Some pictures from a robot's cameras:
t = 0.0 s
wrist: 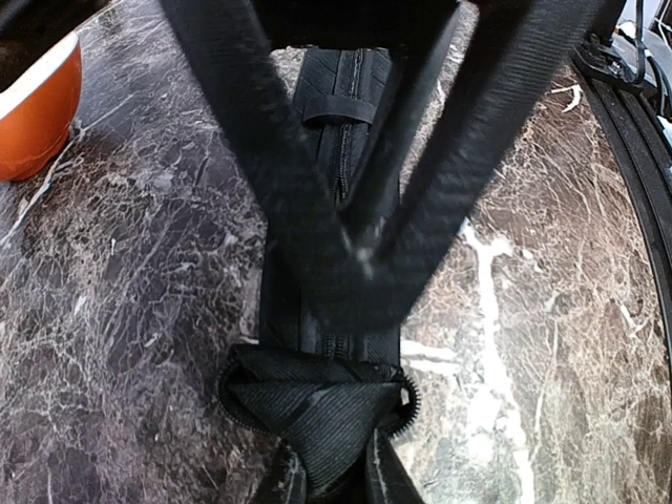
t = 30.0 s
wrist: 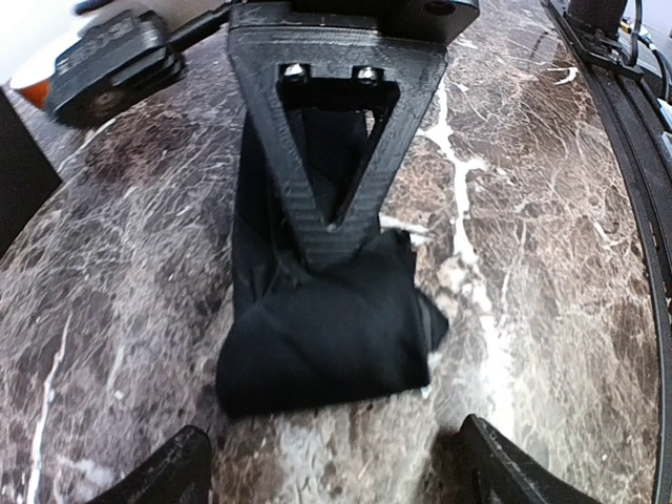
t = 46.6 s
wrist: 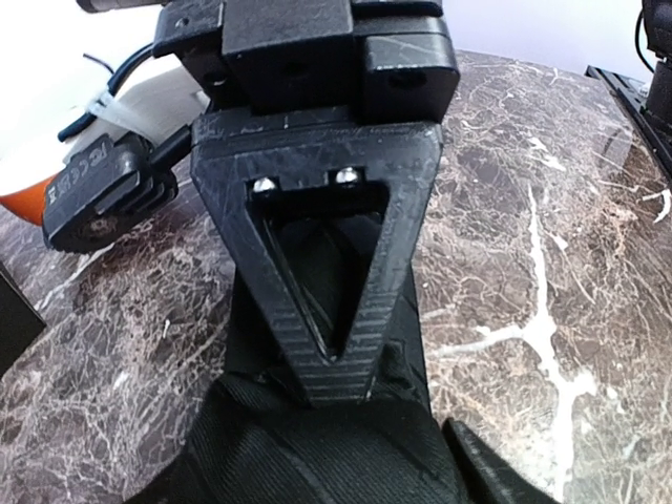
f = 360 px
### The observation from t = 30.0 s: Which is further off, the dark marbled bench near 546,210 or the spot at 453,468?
the dark marbled bench near 546,210

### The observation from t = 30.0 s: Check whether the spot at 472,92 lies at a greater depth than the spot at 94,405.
yes

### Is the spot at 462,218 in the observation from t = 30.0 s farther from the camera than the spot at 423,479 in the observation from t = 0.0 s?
yes

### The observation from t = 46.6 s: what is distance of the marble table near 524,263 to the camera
14.4 cm

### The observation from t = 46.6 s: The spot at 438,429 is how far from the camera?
7.2 cm

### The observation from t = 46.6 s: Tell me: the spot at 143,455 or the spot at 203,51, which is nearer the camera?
the spot at 203,51

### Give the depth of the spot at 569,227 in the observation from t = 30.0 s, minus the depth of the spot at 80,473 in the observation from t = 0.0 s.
4.7 cm

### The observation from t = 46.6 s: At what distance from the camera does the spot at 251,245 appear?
8.9 cm

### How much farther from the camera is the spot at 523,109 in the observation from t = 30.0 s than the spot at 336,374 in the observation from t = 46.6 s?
9.7 cm

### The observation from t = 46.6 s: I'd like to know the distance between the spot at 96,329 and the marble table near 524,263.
19.4 cm

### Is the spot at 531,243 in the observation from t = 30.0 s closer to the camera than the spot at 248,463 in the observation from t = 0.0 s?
no

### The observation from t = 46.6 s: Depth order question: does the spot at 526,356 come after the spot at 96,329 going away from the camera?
no

